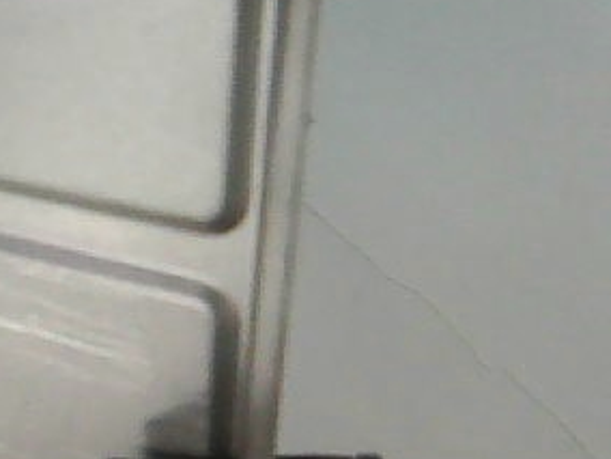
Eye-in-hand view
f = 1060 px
The photo places the spot at pixel (272, 242) at a depth of 113 mm.
The spot at pixel (33, 98) has a depth from the camera of 117 mm.
From the viewpoint of this photo, the spot at pixel (57, 16) is 113 mm away.
